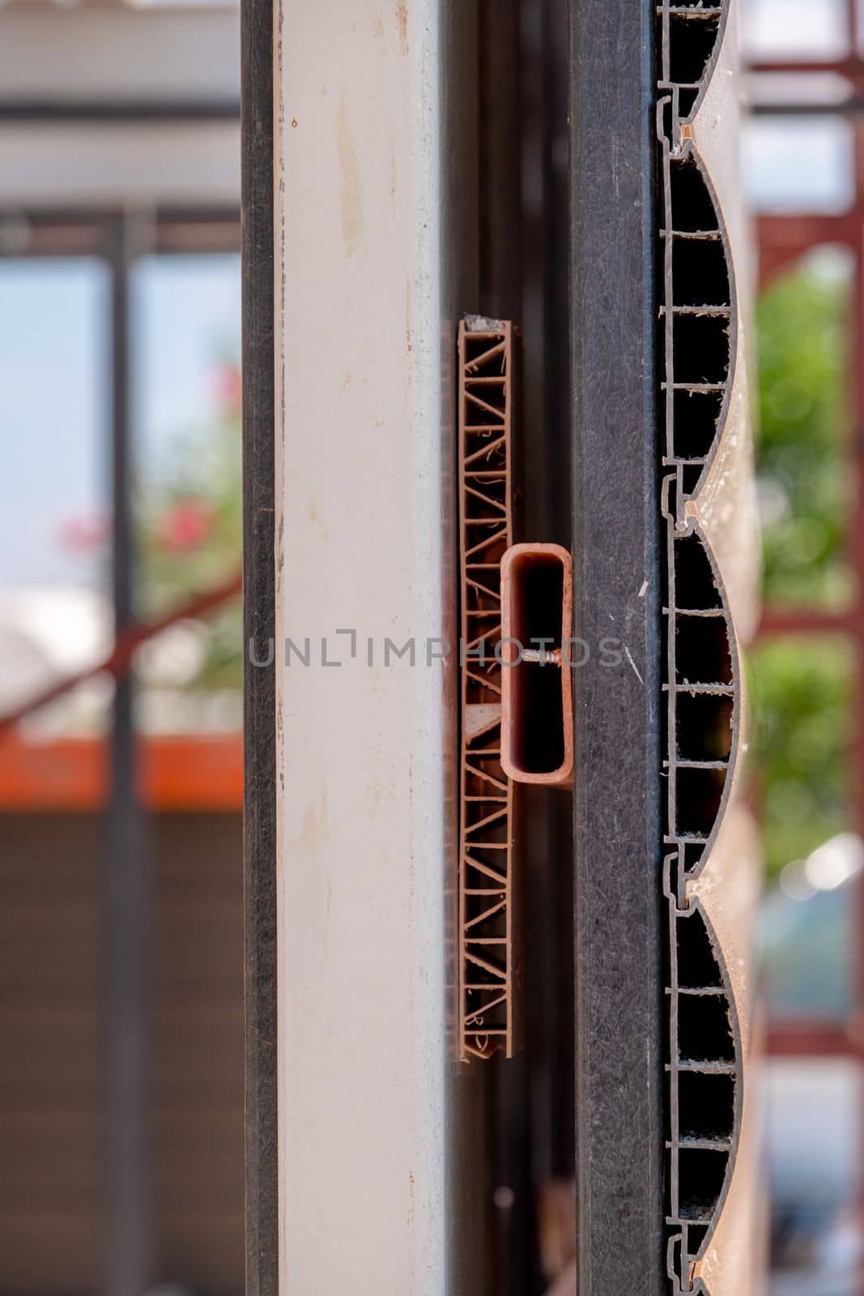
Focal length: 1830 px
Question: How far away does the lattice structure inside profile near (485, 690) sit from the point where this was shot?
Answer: about 50.0 centimeters

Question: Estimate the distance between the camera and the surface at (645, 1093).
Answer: about 49.3 centimeters

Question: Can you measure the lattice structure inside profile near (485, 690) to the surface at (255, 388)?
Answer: about 10.3 centimeters

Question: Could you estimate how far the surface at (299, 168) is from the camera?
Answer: about 49.5 centimeters

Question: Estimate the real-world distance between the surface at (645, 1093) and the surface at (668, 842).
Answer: about 6.8 centimeters

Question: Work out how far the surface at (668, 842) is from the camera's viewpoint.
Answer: about 49.4 centimeters

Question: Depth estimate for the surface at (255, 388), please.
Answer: about 49.7 centimeters

